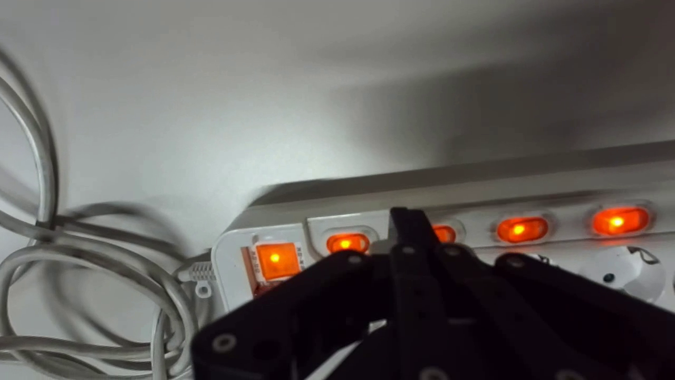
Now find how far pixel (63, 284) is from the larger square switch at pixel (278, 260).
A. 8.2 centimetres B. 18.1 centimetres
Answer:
B
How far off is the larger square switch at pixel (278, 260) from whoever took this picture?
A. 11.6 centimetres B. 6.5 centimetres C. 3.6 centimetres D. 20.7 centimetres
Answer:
D
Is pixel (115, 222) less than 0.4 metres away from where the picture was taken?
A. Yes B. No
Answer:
A
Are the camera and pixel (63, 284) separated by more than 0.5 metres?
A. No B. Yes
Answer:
A
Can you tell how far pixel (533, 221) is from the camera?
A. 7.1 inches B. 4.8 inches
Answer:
A
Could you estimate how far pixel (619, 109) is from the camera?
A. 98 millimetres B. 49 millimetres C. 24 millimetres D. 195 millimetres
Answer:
D
